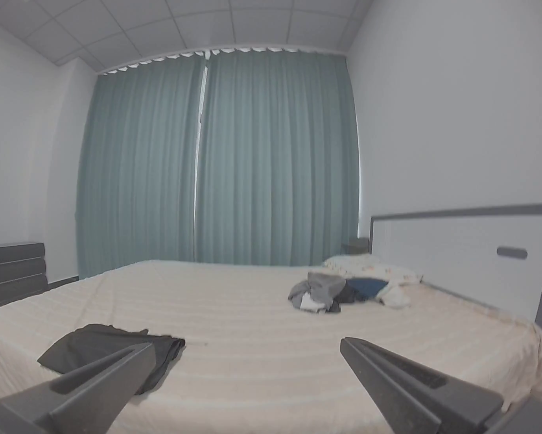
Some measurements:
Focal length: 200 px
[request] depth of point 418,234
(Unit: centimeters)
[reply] ~117.1 cm.
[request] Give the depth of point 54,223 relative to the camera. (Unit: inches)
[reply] ~59.7 in.
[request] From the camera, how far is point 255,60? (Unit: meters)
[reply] ~2.129 m.
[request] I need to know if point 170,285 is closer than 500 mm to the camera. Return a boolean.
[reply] False
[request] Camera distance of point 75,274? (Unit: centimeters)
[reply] ~176.4 cm.
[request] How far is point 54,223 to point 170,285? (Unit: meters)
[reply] ~1.986 m.
